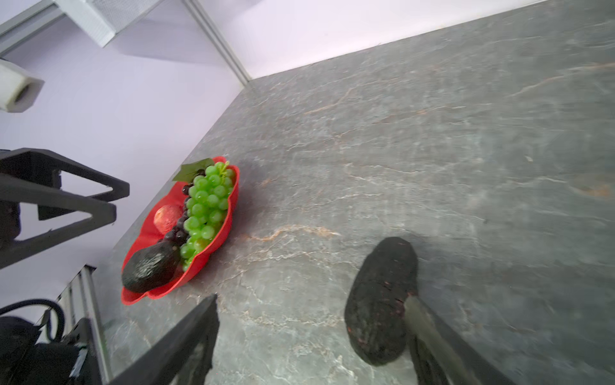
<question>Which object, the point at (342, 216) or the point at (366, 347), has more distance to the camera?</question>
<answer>the point at (342, 216)</answer>
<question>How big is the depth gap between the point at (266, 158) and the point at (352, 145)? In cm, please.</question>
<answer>10.1 centimetres</answer>
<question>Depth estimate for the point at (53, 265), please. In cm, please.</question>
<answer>54.7 centimetres</answer>
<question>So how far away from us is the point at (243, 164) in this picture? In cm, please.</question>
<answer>46.8 centimetres</answer>
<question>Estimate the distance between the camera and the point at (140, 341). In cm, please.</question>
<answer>32.9 centimetres</answer>
